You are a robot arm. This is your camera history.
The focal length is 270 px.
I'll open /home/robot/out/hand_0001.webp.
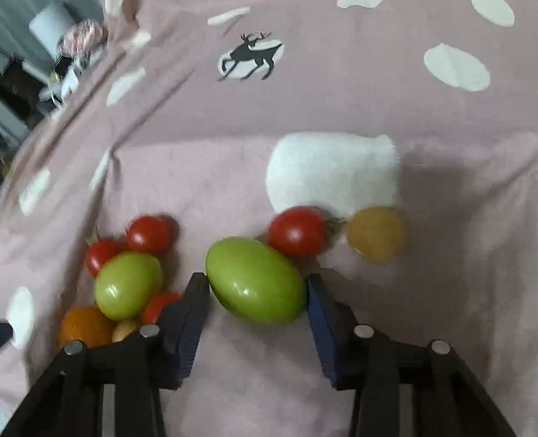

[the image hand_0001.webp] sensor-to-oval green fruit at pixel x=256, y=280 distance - 0.103 m
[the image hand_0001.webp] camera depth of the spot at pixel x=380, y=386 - 0.055 m
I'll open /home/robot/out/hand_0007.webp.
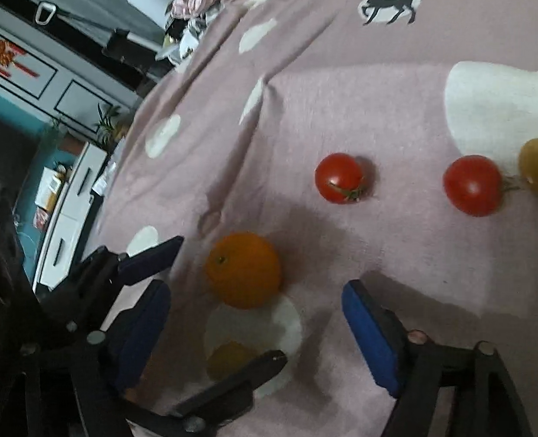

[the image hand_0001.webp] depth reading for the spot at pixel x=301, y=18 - 0.254 m
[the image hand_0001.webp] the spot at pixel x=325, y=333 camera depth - 0.084 m
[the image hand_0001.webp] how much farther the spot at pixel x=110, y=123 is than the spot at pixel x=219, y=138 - 0.100 m
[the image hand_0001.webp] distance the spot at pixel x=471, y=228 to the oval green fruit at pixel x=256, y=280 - 0.105 m
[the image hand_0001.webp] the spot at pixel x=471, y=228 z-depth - 0.101 m
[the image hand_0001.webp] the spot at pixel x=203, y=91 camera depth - 0.219 m
